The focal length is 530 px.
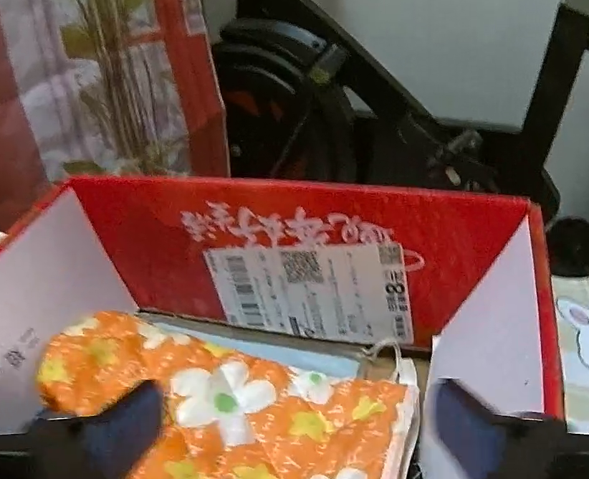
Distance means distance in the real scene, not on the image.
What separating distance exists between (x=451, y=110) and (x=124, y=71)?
730 mm

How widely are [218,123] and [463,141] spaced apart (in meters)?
0.483

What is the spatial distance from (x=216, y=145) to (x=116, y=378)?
81.7cm

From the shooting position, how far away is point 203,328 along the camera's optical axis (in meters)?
0.383

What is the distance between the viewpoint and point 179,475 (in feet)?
0.721

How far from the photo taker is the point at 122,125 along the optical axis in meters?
0.834

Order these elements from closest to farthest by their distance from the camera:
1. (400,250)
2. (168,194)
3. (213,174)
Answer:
(400,250), (168,194), (213,174)

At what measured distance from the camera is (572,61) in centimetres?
72.7

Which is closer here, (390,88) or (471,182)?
(471,182)

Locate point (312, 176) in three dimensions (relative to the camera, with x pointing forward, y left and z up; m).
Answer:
(1.131, -0.038, 0.135)

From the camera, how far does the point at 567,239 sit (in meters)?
1.071

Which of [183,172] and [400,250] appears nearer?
[400,250]

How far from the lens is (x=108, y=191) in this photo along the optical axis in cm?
34.8

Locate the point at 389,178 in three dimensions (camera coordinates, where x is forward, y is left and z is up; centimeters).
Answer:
(108.9, -19.5, 12.6)

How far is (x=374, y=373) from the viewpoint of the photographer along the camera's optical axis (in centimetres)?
34.0

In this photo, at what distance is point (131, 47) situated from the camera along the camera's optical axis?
80.3cm

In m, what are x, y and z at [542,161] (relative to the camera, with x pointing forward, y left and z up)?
(0.852, -0.429, 0.138)

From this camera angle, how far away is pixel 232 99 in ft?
3.623

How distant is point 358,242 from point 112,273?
0.190 metres

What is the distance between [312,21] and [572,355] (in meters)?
0.800

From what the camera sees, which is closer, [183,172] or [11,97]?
[11,97]

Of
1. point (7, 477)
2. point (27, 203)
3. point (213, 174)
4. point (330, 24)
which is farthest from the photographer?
point (213, 174)

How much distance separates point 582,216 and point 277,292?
1.059m
